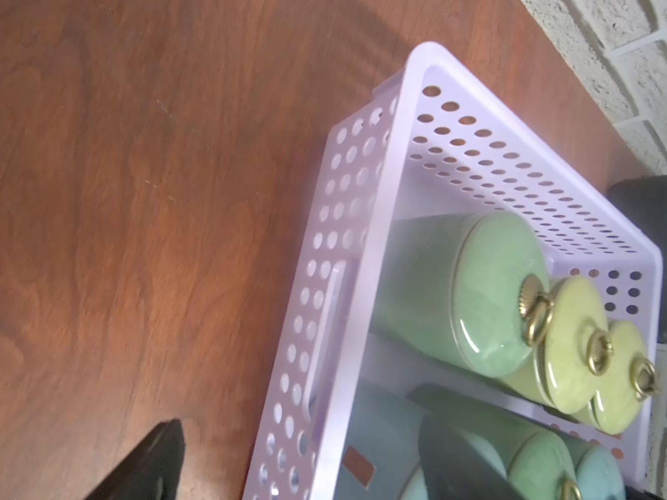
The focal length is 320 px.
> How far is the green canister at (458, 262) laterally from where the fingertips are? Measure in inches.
2.8 to the right
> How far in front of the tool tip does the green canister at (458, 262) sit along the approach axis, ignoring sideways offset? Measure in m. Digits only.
0.066
